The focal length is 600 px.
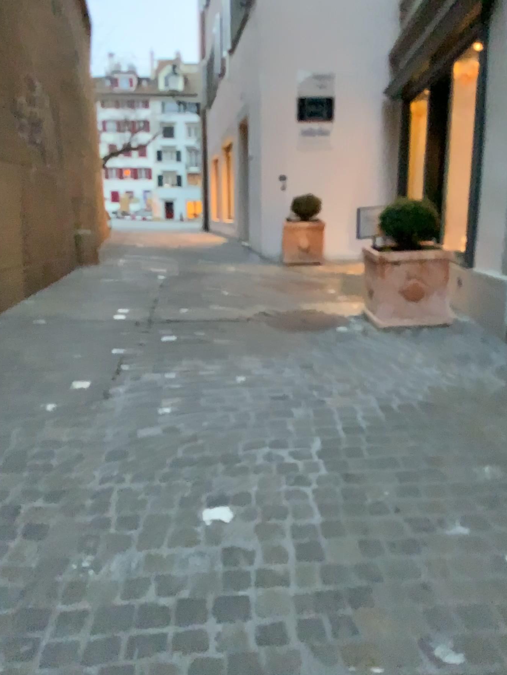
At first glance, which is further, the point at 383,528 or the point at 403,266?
the point at 403,266

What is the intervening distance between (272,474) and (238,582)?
0.65 m

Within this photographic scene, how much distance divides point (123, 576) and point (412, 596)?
854mm

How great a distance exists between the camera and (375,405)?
119 inches

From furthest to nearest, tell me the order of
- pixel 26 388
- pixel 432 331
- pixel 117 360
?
pixel 432 331 → pixel 117 360 → pixel 26 388

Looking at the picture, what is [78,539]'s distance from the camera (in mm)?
2017

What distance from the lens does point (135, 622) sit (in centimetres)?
165

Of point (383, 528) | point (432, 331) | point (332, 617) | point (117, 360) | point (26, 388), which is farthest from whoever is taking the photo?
point (432, 331)

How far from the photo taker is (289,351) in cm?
394

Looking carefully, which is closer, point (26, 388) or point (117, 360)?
point (26, 388)

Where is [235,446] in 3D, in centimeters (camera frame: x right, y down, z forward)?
(-8, 48, 265)

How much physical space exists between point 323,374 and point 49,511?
5.85 ft

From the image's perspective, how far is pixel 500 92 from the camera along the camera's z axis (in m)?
4.17

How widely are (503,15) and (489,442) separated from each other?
308 centimetres

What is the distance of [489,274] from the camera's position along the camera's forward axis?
4370mm

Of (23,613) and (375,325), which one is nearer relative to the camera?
(23,613)

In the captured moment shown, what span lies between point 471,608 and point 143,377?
228cm

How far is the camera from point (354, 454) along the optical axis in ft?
8.35

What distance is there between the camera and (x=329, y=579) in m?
1.79

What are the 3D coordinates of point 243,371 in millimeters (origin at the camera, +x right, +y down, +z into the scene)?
(-58, 203, 3572)

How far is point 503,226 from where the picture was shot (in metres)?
4.21

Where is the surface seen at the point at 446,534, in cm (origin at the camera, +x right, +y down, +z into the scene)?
(64, 65, 200)

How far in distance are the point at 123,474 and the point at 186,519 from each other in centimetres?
44
